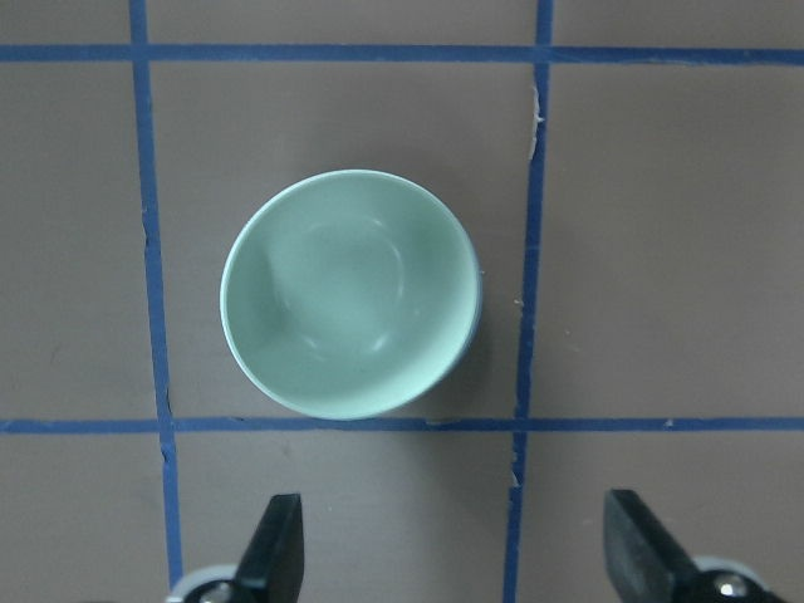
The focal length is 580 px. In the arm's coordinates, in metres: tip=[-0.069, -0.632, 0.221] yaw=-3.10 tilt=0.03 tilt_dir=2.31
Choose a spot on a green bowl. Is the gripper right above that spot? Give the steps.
Green bowl: pixel (346, 295)
Where the gripper would land: (423, 360)
Gap right in the picture ≈ -0.048 m
Gap up in the picture ≈ 0.036 m
Picture right, in the arm's axes = (cos(yaw), sin(yaw)) = (cos(-3.10), sin(-3.10)) = (-0.999, -0.042)
Picture up, in the arm's axes = (-sin(yaw), cos(yaw)) = (0.042, -0.999)
Move = gap right × picture right + gap up × picture up = -0.048 × (-0.999, -0.042) + 0.036 × (0.042, -0.999) = (0.049, -0.034) m
Target = tip + move = (-0.069, -0.632) + (0.049, -0.034) = (-0.020, -0.666) m
Length of the move = √(0.049² + (-0.034)²) = 0.060 m
Lined up (within 0.02 m)? 0.060 ≥ 0.02, so no
